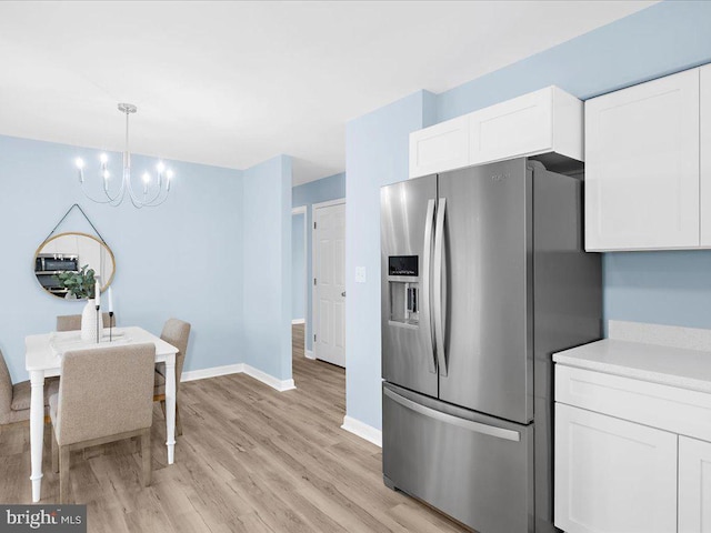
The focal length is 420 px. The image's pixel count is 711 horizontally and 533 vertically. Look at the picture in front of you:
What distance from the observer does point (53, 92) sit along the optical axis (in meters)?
2.92

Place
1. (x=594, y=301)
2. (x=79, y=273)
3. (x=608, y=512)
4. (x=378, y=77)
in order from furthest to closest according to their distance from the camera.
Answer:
(x=79, y=273) > (x=378, y=77) > (x=594, y=301) > (x=608, y=512)

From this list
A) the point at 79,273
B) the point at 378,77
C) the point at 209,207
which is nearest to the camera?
the point at 378,77

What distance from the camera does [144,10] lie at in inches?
78.3

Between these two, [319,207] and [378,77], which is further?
[319,207]

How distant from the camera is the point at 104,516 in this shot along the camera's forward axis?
2.22 m

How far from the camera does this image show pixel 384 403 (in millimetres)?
2514

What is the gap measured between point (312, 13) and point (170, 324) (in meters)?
2.67

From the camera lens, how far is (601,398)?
178 cm

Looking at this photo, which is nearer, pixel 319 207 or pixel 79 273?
pixel 79 273

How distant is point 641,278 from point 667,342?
326 mm

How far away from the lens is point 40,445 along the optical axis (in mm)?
2385

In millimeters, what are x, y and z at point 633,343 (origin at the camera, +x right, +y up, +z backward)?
(1397, -388, -2100)

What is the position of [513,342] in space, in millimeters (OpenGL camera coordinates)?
(699, -336, -1848)

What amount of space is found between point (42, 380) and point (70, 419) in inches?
13.0

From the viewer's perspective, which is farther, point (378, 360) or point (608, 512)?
point (378, 360)

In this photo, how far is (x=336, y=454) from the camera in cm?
296

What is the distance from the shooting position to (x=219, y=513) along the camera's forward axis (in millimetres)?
2264

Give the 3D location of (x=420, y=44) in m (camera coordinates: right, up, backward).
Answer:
(0.36, 1.23, -2.32)

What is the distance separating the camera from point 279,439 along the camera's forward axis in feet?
10.6

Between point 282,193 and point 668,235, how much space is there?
3532mm

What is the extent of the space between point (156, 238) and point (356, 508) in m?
3.64

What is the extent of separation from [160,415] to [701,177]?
13.5 ft
